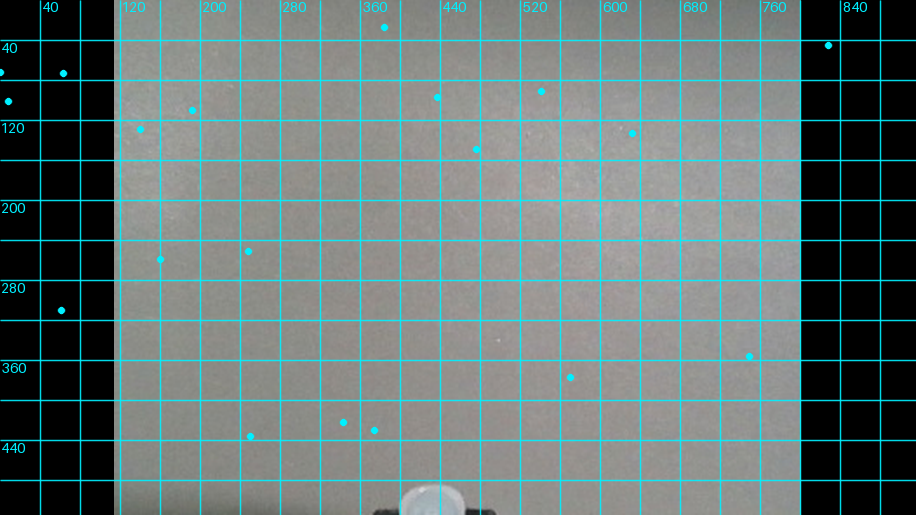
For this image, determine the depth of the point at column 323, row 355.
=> 30.2 cm.
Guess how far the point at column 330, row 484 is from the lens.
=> 29.4 cm.
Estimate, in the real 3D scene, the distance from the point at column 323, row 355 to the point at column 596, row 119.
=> 16.9 cm.
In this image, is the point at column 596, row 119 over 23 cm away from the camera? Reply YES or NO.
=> YES.
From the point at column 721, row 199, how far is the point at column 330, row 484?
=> 22.6 cm.
